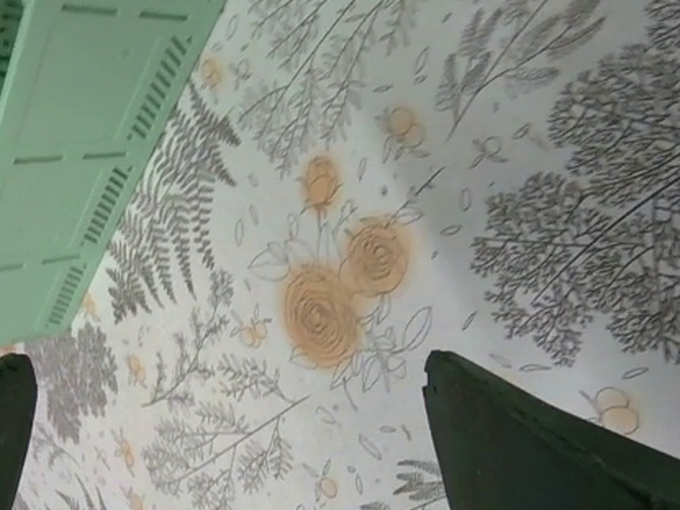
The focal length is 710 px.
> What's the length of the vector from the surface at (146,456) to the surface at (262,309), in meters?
Roughly 0.152 m.
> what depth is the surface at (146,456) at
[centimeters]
Roughly 40.9 cm.
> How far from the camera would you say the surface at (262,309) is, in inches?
Roughly 12.7 in.
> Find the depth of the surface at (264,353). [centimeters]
Roughly 32.7 cm.
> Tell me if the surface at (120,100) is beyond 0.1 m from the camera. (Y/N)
Y.
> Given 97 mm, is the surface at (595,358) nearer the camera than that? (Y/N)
N.
